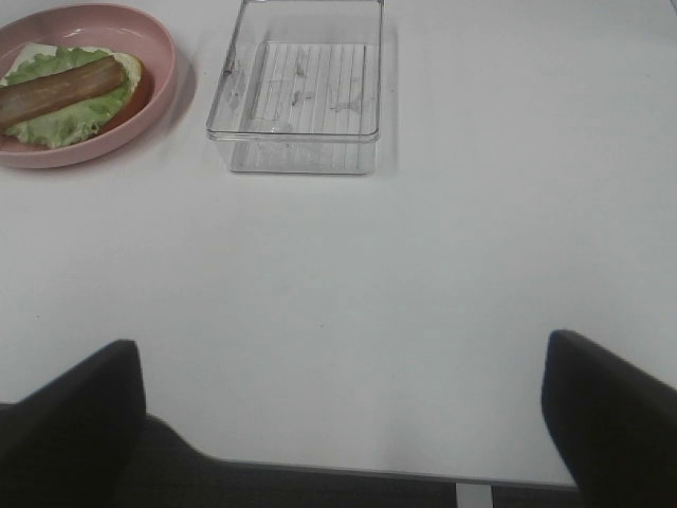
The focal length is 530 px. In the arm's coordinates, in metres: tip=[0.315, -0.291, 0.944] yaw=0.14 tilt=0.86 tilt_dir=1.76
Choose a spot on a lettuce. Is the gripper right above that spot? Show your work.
Lettuce: pixel (61, 127)
Going straight down, the gripper lands at: (349, 462)
Offset right in the picture: about -0.234 m
Offset up in the picture: about 0.256 m
Picture right, in the arm's axes = (cos(yaw), sin(yaw)) = (cos(0.14), sin(0.14)) = (0.990, 0.140)
Picture up, in the arm's axes = (-sin(yaw), cos(yaw)) = (-0.140, 0.990)
Move = offset right * picture right + offset up * picture up = -0.234 * (0.990, 0.140) + 0.256 * (-0.140, 0.990) = (-0.268, 0.221) m
Goal = tip + move = (0.315, -0.291) + (-0.268, 0.221) = (0.047, -0.070) m
Length of the move = sqrt((-0.268)^2 + 0.221^2) = 0.347 m
Lined up (within 0.02 m)? 0.347 >= 0.02, so no
